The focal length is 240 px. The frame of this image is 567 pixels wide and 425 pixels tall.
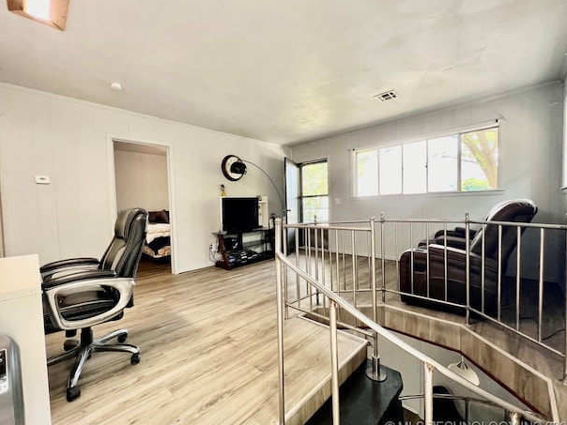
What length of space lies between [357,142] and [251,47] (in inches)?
129

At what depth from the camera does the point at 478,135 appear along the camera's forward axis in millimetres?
3657

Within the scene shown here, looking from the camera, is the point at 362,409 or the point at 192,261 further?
the point at 192,261

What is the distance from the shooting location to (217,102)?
3.36 metres

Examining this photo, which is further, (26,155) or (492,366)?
(26,155)

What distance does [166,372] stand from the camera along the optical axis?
1.64 m

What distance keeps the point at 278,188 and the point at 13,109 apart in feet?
14.6

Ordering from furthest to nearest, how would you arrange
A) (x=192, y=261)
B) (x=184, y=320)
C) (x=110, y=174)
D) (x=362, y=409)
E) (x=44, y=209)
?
1. (x=192, y=261)
2. (x=110, y=174)
3. (x=44, y=209)
4. (x=184, y=320)
5. (x=362, y=409)

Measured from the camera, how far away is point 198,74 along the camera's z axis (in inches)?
102

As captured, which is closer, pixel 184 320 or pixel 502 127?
pixel 184 320

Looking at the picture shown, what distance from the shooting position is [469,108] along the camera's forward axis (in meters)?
3.65

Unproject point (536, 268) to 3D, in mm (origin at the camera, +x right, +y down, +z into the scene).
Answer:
(3306, 739, 3209)

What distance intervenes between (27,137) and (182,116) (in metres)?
1.91

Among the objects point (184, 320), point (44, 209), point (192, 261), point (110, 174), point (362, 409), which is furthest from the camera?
point (192, 261)

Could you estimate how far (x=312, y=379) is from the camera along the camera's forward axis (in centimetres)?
155

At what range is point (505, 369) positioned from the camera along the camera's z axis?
172cm

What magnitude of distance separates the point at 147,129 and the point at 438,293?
4494 mm

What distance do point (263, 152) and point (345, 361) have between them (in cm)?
470

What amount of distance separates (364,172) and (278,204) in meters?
2.17

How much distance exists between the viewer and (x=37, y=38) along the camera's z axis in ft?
6.39

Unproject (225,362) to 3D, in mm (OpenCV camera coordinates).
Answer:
(-434, 1120, 1752)

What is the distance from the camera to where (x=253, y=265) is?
4.71 m

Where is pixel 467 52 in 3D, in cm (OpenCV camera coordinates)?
(177, -154, 236)
